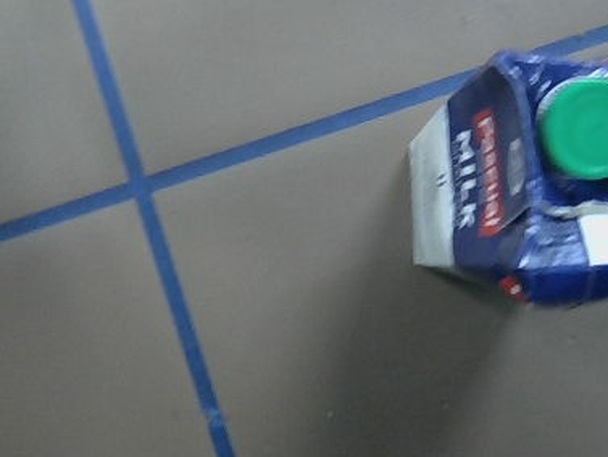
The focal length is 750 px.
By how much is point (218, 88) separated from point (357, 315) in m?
0.15

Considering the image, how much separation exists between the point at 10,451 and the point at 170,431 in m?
0.09

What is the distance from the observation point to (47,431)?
419mm

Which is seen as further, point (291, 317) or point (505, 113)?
point (291, 317)

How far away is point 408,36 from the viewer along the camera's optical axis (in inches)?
16.68

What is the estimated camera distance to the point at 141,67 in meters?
0.42

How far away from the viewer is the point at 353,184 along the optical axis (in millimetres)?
421

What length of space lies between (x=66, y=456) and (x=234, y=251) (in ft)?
0.47

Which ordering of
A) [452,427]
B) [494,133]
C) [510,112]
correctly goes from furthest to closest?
[452,427]
[494,133]
[510,112]

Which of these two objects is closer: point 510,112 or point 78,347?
point 510,112

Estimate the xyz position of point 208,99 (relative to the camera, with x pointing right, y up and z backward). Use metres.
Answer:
(-0.053, 0.073, -0.424)

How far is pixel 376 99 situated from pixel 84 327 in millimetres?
206

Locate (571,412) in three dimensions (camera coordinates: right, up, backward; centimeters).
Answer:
(15.0, -10.3, -41.5)

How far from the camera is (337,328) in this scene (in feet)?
1.37

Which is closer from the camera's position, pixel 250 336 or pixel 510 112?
pixel 510 112

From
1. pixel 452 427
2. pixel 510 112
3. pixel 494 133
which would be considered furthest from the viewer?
pixel 452 427

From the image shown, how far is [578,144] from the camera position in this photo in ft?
0.75

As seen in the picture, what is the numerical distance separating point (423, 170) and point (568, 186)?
0.14 meters

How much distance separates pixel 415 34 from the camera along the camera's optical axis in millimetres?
423

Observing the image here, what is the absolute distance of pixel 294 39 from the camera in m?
0.42

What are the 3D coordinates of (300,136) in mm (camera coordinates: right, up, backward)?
(-2, 52, -422)

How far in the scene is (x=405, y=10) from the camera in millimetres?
424

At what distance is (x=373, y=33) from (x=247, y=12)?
0.07 metres
